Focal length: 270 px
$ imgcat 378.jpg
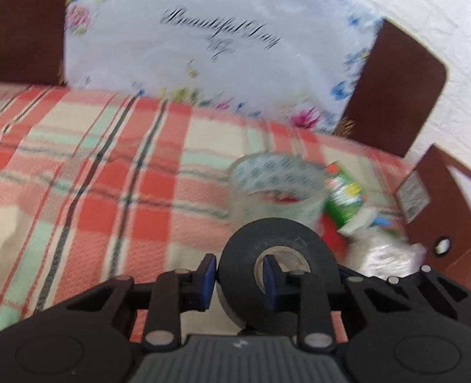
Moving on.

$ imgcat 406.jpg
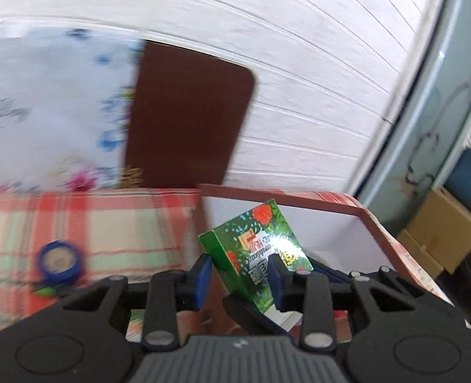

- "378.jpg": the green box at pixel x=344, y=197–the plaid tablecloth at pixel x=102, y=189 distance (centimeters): 24
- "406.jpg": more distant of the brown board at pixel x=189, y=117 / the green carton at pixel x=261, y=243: brown board
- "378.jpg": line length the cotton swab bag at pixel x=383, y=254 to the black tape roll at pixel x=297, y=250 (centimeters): 13
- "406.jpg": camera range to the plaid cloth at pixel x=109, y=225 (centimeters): 33
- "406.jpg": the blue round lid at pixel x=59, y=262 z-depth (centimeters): 24
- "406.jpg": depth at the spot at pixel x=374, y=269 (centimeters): 36
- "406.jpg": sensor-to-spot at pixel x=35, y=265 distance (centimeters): 23
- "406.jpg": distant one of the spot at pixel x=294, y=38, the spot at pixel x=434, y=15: spot at pixel x=434, y=15
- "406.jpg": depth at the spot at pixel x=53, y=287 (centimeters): 22
